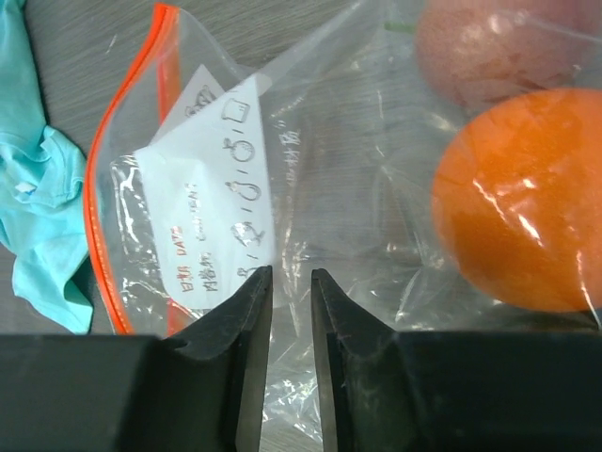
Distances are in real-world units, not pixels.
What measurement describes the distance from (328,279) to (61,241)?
0.391 metres

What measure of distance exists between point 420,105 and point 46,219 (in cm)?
44.4

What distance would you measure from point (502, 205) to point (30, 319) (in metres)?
0.567

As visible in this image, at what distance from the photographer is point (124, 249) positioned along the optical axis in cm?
16.4

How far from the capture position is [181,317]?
168 mm

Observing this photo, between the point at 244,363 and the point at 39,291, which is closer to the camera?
the point at 244,363

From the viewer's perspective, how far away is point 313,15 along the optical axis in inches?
9.29

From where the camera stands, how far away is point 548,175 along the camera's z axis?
10.5 cm

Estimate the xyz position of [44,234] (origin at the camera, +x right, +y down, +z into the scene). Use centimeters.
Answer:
(-30.3, 0.6, 44.1)

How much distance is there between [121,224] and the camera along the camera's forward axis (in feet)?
0.529

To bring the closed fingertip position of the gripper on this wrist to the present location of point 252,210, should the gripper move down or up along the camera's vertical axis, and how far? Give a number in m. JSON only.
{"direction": "up", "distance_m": 0.026}

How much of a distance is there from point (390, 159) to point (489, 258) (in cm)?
10.0

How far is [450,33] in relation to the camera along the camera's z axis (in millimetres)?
142

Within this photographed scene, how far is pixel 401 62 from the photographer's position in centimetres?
20.3

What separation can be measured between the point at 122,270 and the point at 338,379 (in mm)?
129

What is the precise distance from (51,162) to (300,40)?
13.68 inches

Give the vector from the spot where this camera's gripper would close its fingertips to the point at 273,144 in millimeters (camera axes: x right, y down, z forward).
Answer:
(-8, -55, 10)

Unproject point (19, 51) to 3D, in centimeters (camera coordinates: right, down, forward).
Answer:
(-35.6, -23.0, 47.0)

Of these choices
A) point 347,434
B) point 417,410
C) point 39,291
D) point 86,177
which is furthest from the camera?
point 39,291

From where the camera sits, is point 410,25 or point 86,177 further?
point 410,25

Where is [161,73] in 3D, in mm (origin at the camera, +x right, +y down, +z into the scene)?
(-65, -76, 178)

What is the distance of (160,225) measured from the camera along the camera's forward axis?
0.517ft

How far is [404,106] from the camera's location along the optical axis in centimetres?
20.1

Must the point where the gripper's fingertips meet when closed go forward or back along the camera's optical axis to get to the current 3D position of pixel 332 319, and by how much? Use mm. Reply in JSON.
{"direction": "back", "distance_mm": 58}

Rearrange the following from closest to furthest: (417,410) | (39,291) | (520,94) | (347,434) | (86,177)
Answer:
(417,410)
(347,434)
(520,94)
(86,177)
(39,291)

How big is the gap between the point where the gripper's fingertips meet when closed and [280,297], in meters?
0.101

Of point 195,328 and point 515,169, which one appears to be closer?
point 195,328
